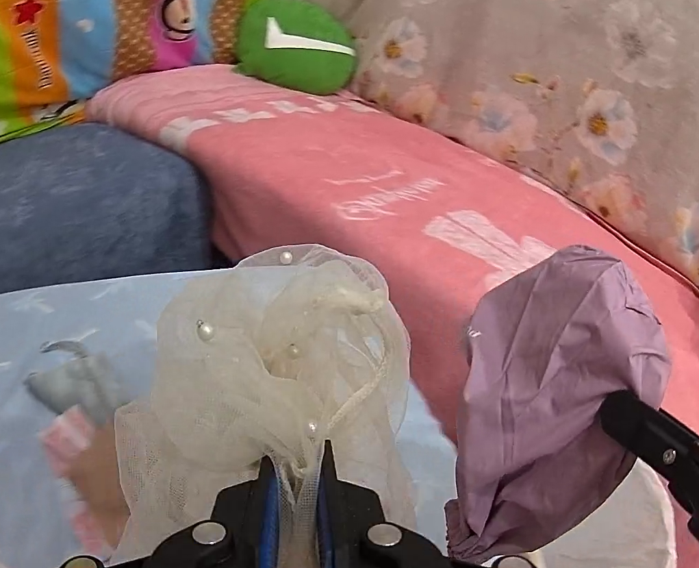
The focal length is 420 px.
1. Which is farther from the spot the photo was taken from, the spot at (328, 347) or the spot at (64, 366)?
spot at (64, 366)
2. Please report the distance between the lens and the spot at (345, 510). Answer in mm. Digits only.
80
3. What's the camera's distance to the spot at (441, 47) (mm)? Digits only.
971
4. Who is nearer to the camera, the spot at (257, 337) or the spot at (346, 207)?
spot at (257, 337)
